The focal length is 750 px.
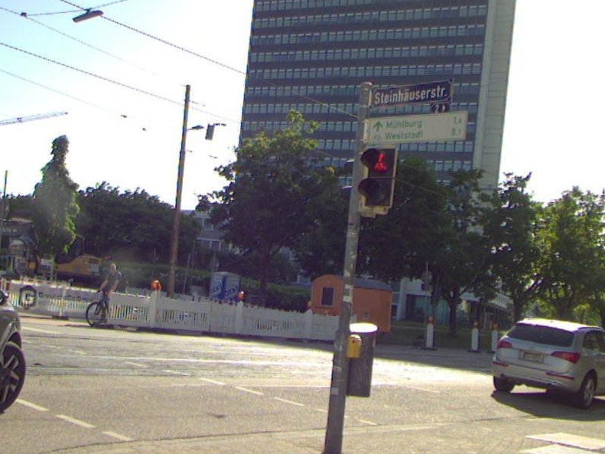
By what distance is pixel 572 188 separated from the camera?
66.1 metres

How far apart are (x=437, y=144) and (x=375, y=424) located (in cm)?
429

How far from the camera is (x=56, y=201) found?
30.6 m

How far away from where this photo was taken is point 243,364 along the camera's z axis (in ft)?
48.7

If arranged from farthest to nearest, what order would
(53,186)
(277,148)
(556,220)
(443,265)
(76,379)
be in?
(556,220) → (443,265) → (277,148) → (53,186) → (76,379)

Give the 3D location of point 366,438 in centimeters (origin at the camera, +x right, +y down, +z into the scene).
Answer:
(73, 236, 880)

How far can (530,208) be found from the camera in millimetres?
63215

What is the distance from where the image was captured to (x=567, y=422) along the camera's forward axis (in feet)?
43.2

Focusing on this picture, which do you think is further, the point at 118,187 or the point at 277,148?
the point at 118,187

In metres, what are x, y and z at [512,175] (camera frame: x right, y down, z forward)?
(16.21, -3.74, 62.26)

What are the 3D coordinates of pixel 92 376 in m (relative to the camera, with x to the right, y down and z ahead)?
(-2.99, 2.03, 10.30)

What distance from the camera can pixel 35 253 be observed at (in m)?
33.0

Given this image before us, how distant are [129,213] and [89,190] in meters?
7.18

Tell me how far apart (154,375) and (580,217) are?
59.5m

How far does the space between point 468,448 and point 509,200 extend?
153 ft

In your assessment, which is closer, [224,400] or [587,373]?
[224,400]

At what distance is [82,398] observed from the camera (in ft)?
27.8

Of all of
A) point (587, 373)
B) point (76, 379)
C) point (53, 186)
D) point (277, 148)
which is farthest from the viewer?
point (277, 148)

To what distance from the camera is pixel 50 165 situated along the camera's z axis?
29.8 meters

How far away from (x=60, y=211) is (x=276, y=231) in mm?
13615

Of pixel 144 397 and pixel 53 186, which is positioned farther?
pixel 53 186

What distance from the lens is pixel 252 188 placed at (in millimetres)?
35363

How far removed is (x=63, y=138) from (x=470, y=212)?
33.5 metres
